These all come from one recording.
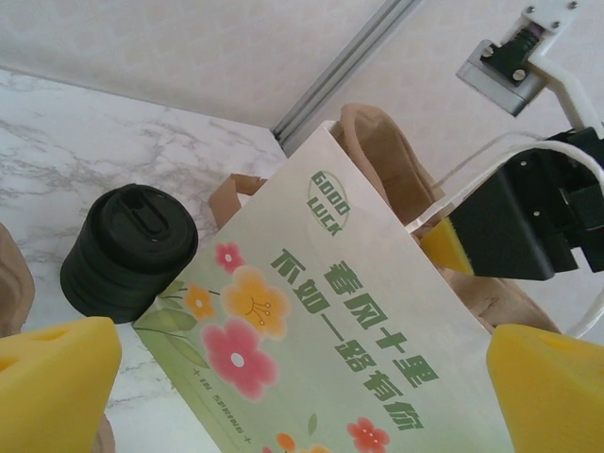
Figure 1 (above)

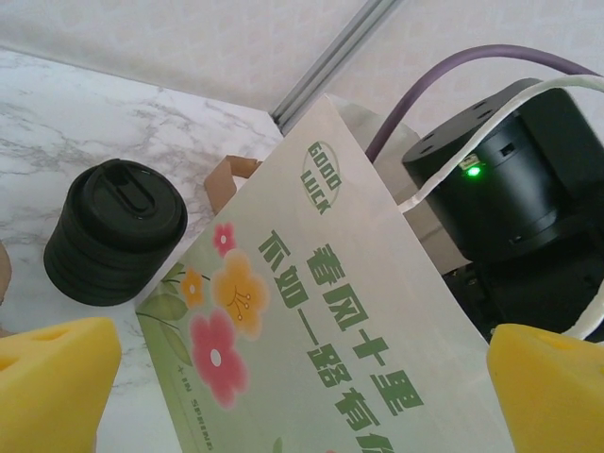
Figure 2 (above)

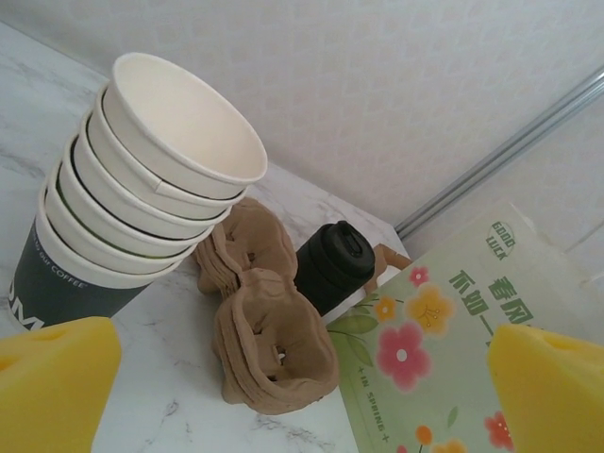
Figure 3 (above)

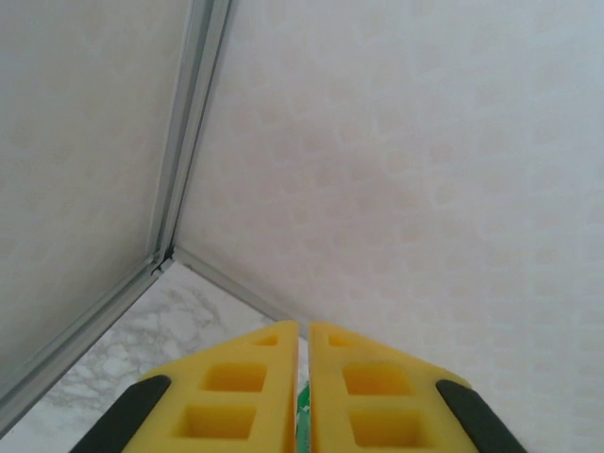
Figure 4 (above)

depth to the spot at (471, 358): 0.530 m
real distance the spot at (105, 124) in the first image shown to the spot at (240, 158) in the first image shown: 0.226 m
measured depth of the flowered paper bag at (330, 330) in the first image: 0.230 m
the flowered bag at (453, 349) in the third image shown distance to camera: 0.342 m
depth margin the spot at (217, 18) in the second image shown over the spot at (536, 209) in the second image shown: 0.387 m
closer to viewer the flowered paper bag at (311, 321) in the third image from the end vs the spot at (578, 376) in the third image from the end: the spot at (578, 376) in the third image from the end
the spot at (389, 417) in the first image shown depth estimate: 0.231 m
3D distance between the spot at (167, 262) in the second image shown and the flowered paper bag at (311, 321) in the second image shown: 0.243 m
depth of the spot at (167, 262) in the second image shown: 0.391 m
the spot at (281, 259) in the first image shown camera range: 0.234 m
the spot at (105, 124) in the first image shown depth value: 0.468 m
